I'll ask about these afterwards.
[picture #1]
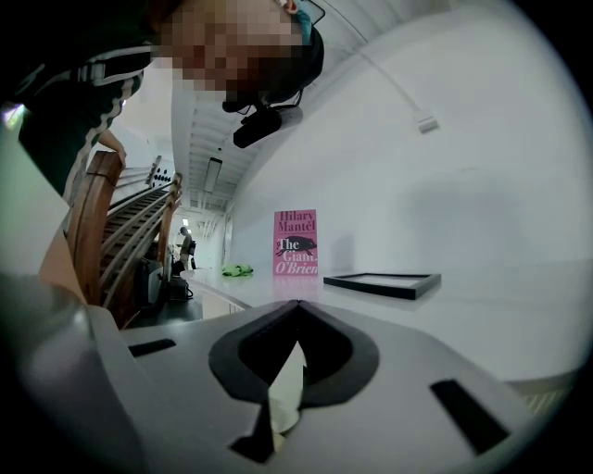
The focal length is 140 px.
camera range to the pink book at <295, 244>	47.8 cm
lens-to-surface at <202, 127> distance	142.4 cm
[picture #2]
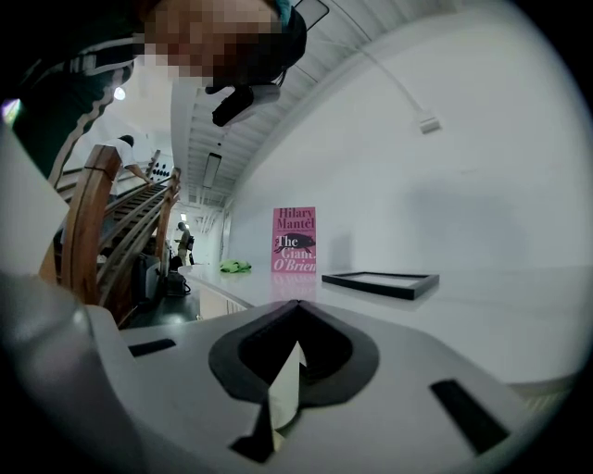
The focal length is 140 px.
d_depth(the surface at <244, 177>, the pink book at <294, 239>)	190.9 cm
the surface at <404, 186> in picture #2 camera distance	45.8 cm
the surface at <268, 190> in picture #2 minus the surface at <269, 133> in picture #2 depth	-33.2 cm
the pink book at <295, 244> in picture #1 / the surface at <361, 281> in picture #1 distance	28.2 cm
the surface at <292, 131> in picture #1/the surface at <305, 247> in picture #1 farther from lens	the surface at <292, 131> in picture #1
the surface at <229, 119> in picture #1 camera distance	139.7 cm
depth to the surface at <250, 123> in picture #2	154.6 cm
